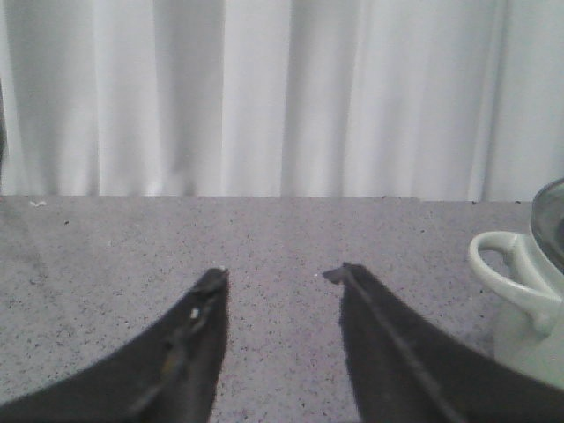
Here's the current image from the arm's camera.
| more distant: point (97,289) or point (539,168) | Point (539,168). |
| point (207,115) to point (539,168) straight line | 47.7 centimetres. |
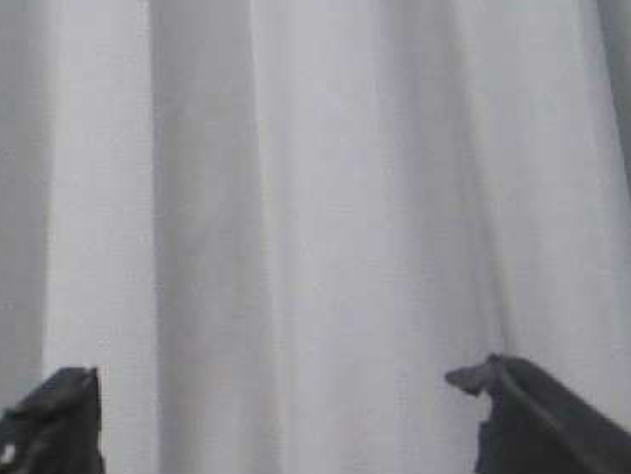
| point (413,254) to point (618,124) straight line | 21.9 centimetres. |
